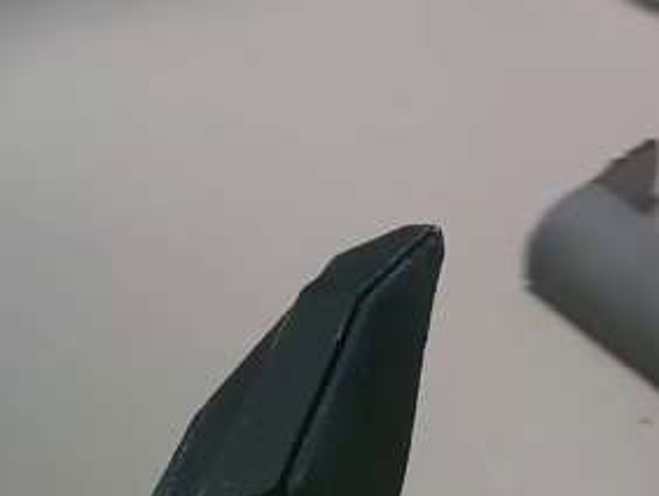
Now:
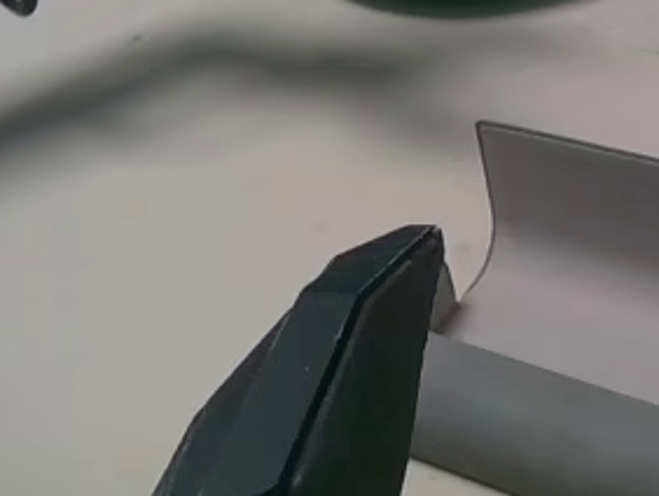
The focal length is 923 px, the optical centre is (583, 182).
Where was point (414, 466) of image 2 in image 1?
[581, 339]
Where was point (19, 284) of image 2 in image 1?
[249, 48]
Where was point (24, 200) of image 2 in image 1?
out of view
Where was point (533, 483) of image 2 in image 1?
out of view
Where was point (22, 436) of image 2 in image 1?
[225, 187]
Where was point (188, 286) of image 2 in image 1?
[400, 98]
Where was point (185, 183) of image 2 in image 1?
[417, 1]
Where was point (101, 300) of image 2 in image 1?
[319, 86]
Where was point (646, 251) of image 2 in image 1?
out of view
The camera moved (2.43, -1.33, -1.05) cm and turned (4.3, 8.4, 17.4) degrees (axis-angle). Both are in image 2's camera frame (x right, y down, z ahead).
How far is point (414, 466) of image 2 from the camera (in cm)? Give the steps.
Match in image 1: (581, 339)
Lens distortion: small
Corrected for the turn = (581, 339) rotated by (-4.3, -8.4, -17.4) degrees = (505, 426)
Parallax in x = 505 − 414 = 91 px
Pixels from centre = 505 − 583 = -78 px
Depth = (focal length × move right − pixels from centre × move ahead) / parallax = (923 × 2.43 − (-78) × (-1.05)) / 91 = (2242.89 − 81.9) / 91 = 2160.99 / 91 = 23.7 cm
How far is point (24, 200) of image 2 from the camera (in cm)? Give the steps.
Match in image 1: out of view, so can't triangulate
Estimated depth ≈ 33.1 cm
